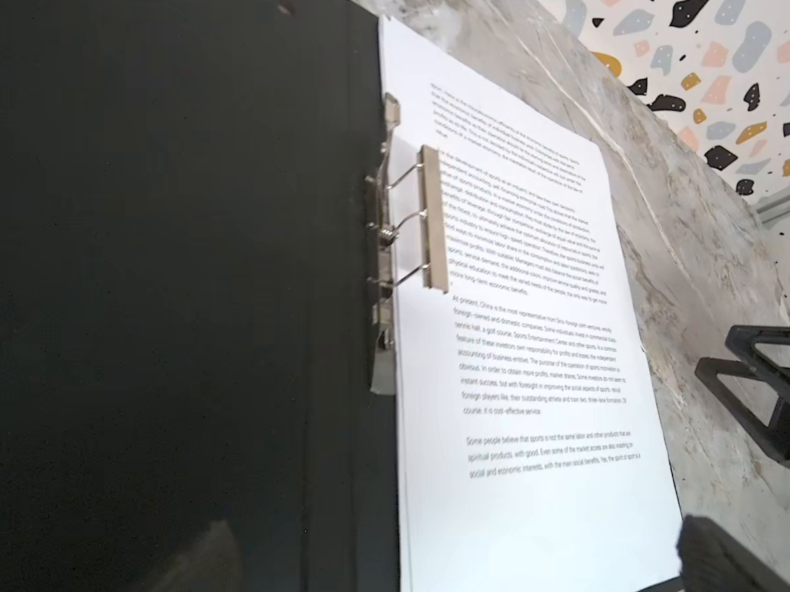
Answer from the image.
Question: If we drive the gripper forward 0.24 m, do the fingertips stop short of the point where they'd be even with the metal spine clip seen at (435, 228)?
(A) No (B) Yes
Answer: A

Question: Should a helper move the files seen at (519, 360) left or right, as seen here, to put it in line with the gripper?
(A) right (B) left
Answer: B

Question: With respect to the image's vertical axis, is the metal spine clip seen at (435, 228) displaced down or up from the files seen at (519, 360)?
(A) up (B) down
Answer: A

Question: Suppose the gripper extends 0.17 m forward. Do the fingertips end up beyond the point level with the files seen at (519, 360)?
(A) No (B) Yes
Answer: B

